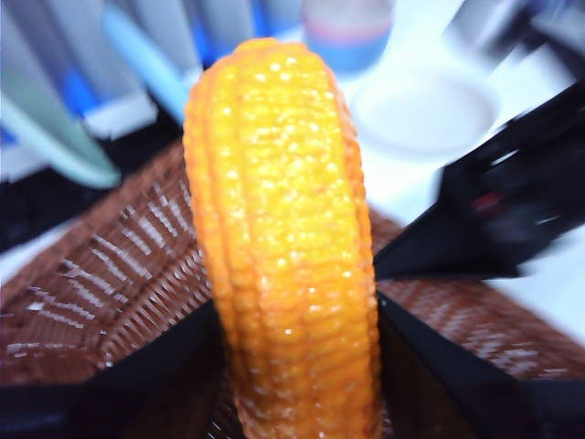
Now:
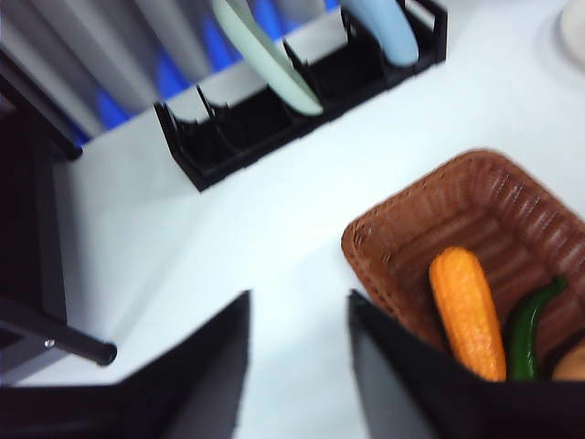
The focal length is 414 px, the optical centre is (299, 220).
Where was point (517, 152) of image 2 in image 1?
hidden
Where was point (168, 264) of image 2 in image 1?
out of view
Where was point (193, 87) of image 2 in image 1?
out of view
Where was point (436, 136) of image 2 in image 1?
hidden
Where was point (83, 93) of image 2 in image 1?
out of view
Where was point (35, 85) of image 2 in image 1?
out of view
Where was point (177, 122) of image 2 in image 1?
out of view
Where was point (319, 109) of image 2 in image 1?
[112, 178]
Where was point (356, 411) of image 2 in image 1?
out of view
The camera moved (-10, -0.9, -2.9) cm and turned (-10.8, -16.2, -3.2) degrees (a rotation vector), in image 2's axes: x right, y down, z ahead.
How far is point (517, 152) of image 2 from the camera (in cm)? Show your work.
In image 1: hidden, so can't triangulate
Depth by eye: about 50.4 cm
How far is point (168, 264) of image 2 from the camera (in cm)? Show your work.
In image 1: out of view, so can't triangulate
Depth by eye: about 55.2 cm
